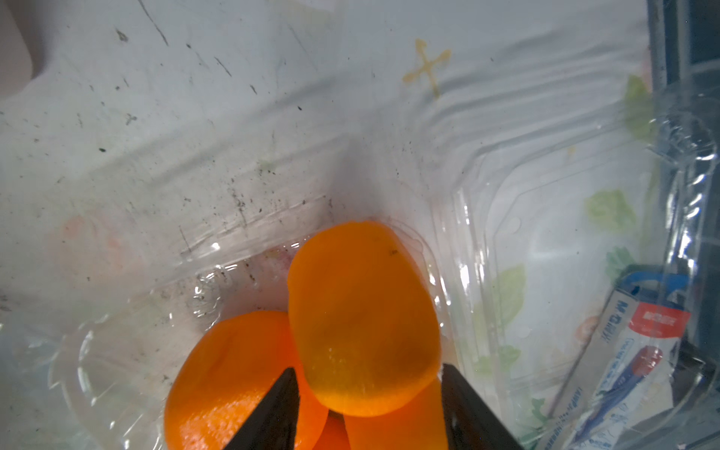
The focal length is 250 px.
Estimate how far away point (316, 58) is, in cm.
12.3
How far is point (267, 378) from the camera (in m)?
0.10
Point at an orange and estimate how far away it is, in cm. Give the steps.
Pixel: (363, 321)
Opposite edges: (294, 340), (430, 298)
Span in pixels = sqrt((430 - 294)**2 + (340 - 298)**2) = 142 px
Physical span ~ 5.2 cm
Distance = focal length * physical span / span in pixels = 250 * 5.2 / 142 = 9.2 cm
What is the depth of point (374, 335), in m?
0.09
